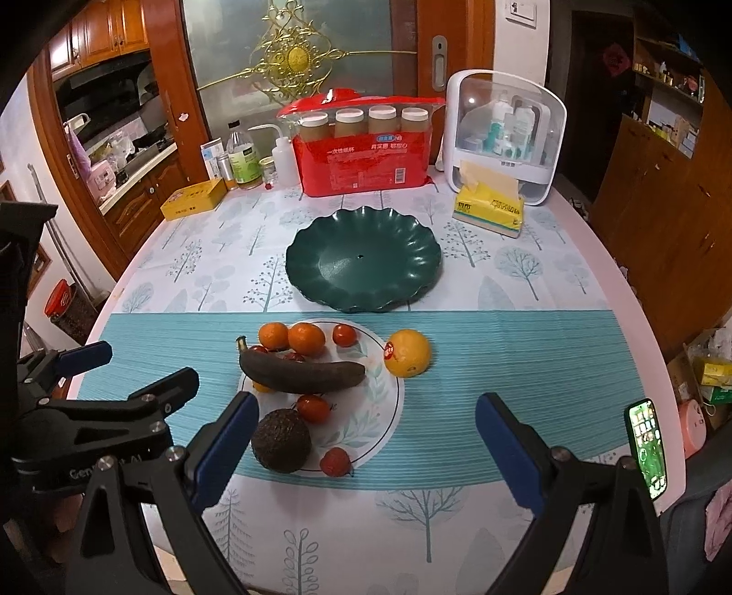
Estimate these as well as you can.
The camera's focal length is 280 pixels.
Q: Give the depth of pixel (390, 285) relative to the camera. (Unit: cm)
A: 40.5 cm
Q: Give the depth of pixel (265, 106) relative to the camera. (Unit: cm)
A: 57.6 cm
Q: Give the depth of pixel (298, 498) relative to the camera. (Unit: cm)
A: 24.2 cm
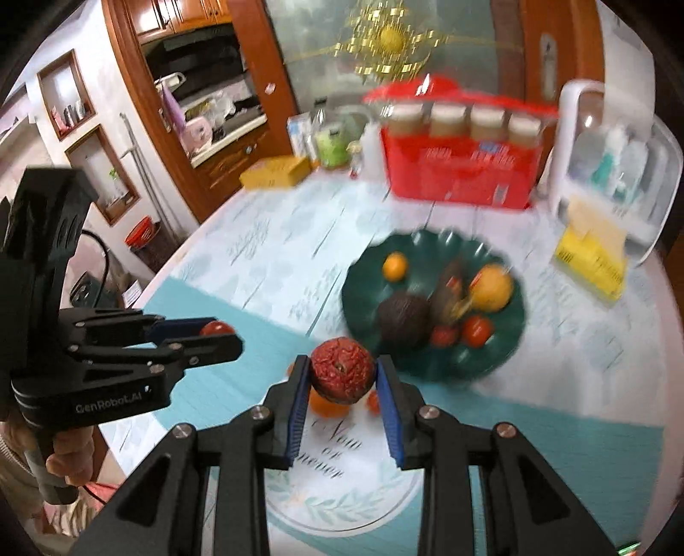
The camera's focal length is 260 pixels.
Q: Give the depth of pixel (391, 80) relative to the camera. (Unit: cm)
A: 45.9 cm
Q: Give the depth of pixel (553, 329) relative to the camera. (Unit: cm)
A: 26.1 cm
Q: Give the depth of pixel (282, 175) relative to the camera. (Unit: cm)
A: 59.2 cm
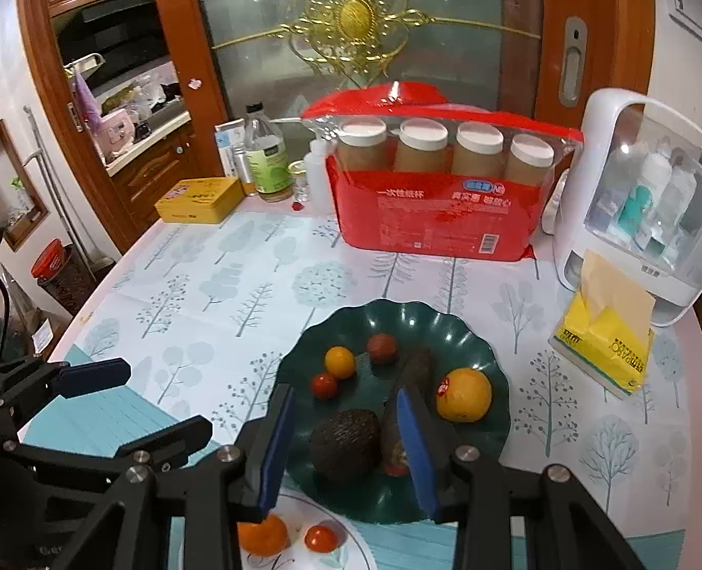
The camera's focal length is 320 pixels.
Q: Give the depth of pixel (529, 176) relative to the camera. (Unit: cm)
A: 31.4 cm
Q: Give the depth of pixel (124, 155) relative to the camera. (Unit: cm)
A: 105.4 cm
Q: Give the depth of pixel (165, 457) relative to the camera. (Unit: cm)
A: 10.1 cm
